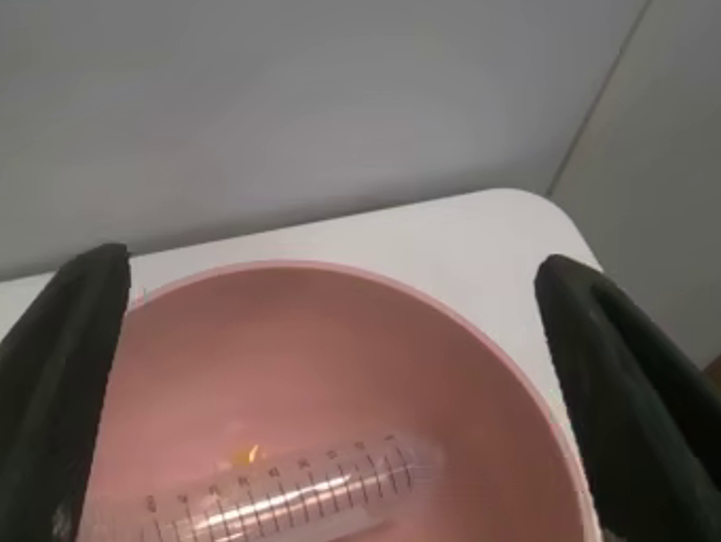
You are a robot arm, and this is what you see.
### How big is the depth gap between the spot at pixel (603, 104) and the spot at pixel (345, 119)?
Approximately 54 millimeters

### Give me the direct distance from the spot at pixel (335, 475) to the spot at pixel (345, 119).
Approximately 138 millimeters

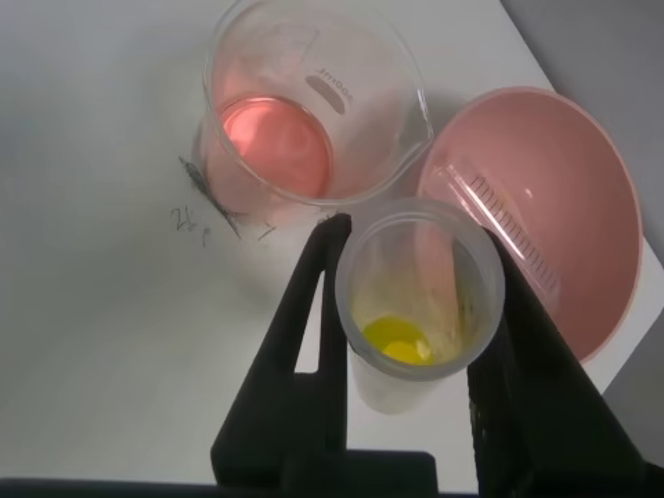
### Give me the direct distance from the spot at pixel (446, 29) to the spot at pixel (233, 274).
Approximately 217 millimeters

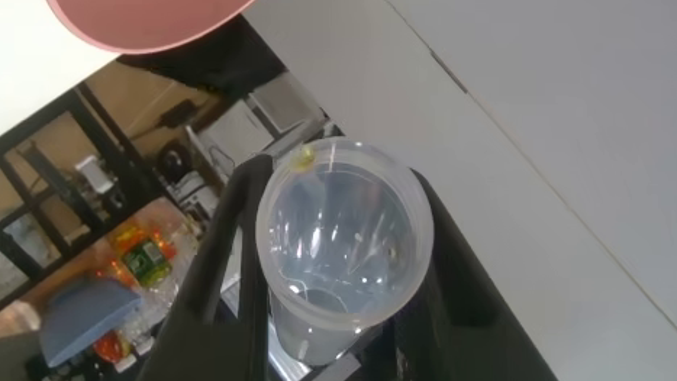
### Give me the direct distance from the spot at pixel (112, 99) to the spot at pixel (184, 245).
Approximately 1003 millimeters

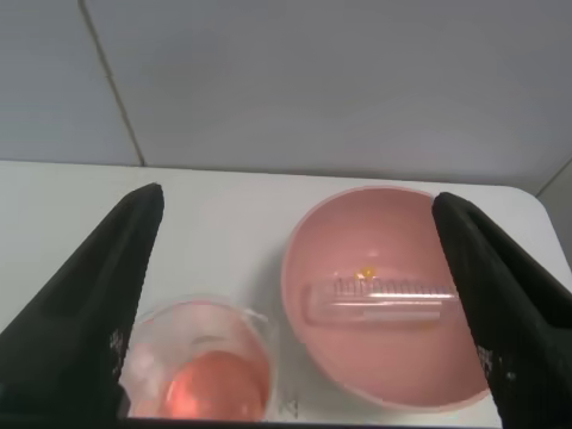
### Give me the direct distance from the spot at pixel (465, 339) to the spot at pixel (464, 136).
Approximately 172 millimeters

